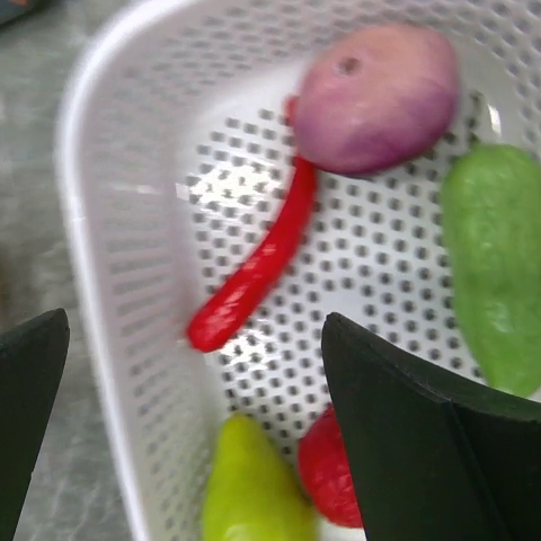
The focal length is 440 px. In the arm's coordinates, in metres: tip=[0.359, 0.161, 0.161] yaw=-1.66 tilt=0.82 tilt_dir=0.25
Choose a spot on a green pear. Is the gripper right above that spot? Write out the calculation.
Green pear: pixel (255, 502)
Going straight down, the gripper lands at: (266, 279)
Offset right in the picture ≈ 0.002 m
Offset up in the picture ≈ -0.119 m
Picture right, in the arm's axes = (cos(yaw), sin(yaw)) = (cos(-1.66), sin(-1.66)) = (-0.089, -0.996)
Picture up, in the arm's axes = (-sin(yaw), cos(yaw)) = (0.996, -0.089)
Move = offset right × picture right + offset up × picture up = 0.002 × (-0.089, -0.996) + (-0.119) × (0.996, -0.089) = (-0.119, 0.009) m
New position = tip + move = (0.359, 0.161) + (-0.119, 0.009) = (0.240, 0.170) m
Distance to move = √((-0.119)² + 0.009²) = 0.119 m
Lined up (within 0.02 m)? 0.119 ≥ 0.02, so no
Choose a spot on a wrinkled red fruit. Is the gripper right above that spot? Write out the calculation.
Wrinkled red fruit: pixel (325, 472)
Going straight down, the gripper lands at: (266, 279)
Offset right in the picture ≈ 0.039 m
Offset up in the picture ≈ -0.096 m
Picture right, in the arm's axes = (cos(yaw), sin(yaw)) = (cos(-1.66), sin(-1.66)) = (-0.089, -0.996)
Picture up, in the arm's axes = (-sin(yaw), cos(yaw)) = (0.996, -0.089)
Move = offset right × picture right + offset up × picture up = 0.039 × (-0.089, -0.996) + (-0.096) × (0.996, -0.089) = (-0.099, -0.030) m
New position = tip + move = (0.359, 0.161) + (-0.099, -0.030) = (0.260, 0.131) m
Distance to move = √((-0.099)² + (-0.030)²) = 0.103 m
Lined up (within 0.02 m)? 0.103 ≥ 0.02, so no
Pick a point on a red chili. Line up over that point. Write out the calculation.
Red chili: pixel (232, 304)
Going straight down, the gripper lands at: (266, 279)
Offset right in the picture ≈ -0.020 m
Offset up in the picture ≈ -0.016 m
Picture right, in the arm's axes = (cos(yaw), sin(yaw)) = (cos(-1.66), sin(-1.66)) = (-0.089, -0.996)
Picture up, in the arm's axes = (-sin(yaw), cos(yaw)) = (0.996, -0.089)
Move = offset right × picture right + offset up × picture up = -0.020 × (-0.089, -0.996) + (-0.016) × (0.996, -0.089) = (-0.014, 0.021) m
New position = tip + move = (0.359, 0.161) + (-0.014, 0.021) = (0.345, 0.182) m
Distance to move = √((-0.014)² + 0.021²) = 0.025 m
Lined up before the move (within 0.02 m)? 0.025 ≥ 0.02, so no
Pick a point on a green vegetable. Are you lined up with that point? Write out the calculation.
Green vegetable: pixel (497, 197)
Going straight down, the gripper lands at: (266, 279)
Offset right in the picture ≈ 0.110 m
Offset up in the picture ≈ 0.044 m
Picture right, in the arm's axes = (cos(yaw), sin(yaw)) = (cos(-1.66), sin(-1.66)) = (-0.089, -0.996)
Picture up, in the arm's axes = (-sin(yaw), cos(yaw)) = (0.996, -0.089)
Move = offset right × picture right + offset up × picture up = 0.110 × (-0.089, -0.996) + 0.044 × (0.996, -0.089) = (0.034, -0.113) m
New position = tip + move = (0.359, 0.161) + (0.034, -0.113) = (0.393, 0.048) m
Distance to move = √(0.034² + (-0.113)²) = 0.118 m
Lined up (within 0.02 m)? 0.118 ≥ 0.02, so no
